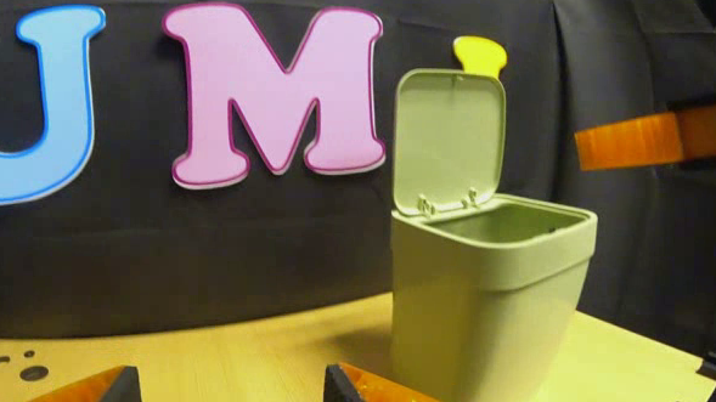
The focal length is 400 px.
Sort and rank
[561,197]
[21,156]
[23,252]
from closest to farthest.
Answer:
[21,156] < [23,252] < [561,197]

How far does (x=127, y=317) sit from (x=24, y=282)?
0.632ft

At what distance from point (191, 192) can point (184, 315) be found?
0.849 feet

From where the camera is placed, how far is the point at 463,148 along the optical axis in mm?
533

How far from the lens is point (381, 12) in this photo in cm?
62.7

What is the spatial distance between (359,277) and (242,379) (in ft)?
1.04

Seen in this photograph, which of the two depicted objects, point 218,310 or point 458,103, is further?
point 218,310

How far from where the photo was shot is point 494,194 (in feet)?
1.84

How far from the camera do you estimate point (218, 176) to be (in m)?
0.54

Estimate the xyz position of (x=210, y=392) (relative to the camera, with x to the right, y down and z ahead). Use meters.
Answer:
(-0.188, 0.318, 0.468)

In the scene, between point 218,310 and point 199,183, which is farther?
point 218,310

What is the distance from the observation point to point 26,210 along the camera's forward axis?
1.312 feet

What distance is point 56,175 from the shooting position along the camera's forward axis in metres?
0.41

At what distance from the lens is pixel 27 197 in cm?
39.0

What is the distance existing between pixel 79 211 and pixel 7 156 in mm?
144

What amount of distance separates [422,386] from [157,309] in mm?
450

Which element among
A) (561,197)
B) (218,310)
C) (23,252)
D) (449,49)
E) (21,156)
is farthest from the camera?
(561,197)

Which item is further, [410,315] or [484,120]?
[484,120]

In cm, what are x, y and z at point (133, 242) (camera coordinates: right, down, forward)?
(-33.6, 7.4, 51.3)

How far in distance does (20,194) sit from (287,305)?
507 mm

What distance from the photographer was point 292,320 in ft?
2.31

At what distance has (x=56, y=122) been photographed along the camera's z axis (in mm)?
386

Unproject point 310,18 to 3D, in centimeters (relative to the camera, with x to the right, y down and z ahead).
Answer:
(-5.5, -32.9, 55.9)
